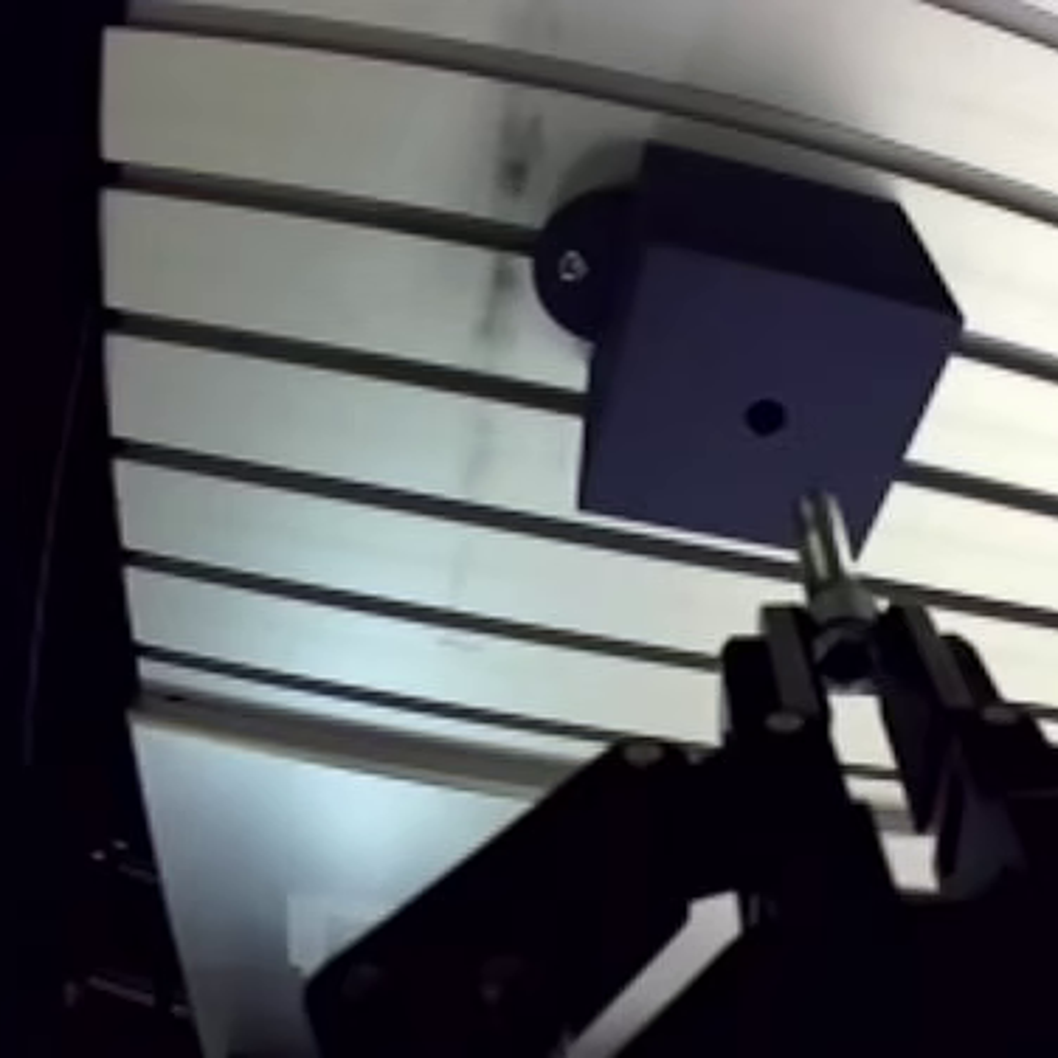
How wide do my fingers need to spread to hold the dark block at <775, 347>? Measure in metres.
roughly 0.07 metres

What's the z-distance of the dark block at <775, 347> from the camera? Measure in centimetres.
roughly 24 centimetres

